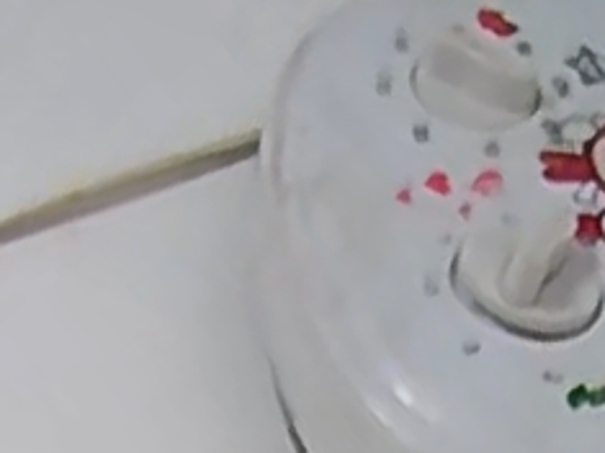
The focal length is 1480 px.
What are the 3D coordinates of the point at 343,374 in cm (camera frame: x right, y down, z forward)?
(0.8, 2.9, 29.2)

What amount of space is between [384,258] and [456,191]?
29 millimetres

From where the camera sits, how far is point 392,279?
12.03 inches

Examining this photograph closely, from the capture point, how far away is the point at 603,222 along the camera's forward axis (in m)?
0.327

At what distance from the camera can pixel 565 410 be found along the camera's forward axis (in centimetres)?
28.9

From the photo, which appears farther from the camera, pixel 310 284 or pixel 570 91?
pixel 570 91

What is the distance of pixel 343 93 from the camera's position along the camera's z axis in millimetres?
350

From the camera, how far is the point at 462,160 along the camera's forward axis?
1.109 feet

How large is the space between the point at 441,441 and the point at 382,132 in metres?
0.086

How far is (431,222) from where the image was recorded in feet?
1.056

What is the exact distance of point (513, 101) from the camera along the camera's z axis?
352 mm

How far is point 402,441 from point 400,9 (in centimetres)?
14.1

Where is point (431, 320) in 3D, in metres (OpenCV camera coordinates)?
(0.025, 0.019, 0.298)

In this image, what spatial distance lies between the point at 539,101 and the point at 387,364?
9.3cm

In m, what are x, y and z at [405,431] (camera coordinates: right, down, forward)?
(0.019, 0.039, 0.284)

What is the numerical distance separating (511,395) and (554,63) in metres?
0.107

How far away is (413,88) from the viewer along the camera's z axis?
14.01 inches

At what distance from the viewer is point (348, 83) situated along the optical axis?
0.353 meters

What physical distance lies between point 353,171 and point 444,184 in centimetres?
2.0
